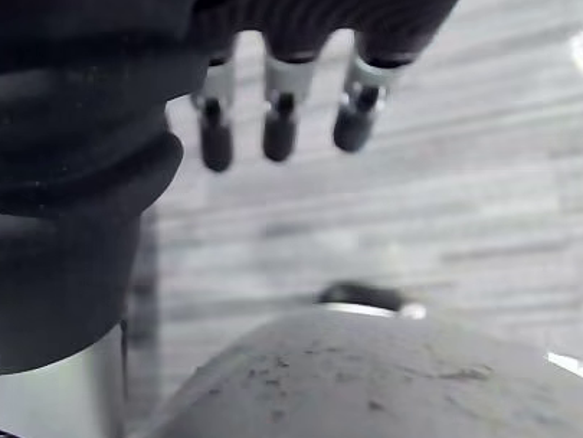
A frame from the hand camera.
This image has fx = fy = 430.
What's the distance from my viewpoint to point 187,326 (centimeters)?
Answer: 63.5 cm
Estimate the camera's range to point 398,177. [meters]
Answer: 0.581 m
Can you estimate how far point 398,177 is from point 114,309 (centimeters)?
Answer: 52.6 cm
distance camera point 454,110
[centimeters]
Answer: 57.1 cm
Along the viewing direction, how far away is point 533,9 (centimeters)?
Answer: 56.0 cm
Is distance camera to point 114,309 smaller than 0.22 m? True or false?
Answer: True
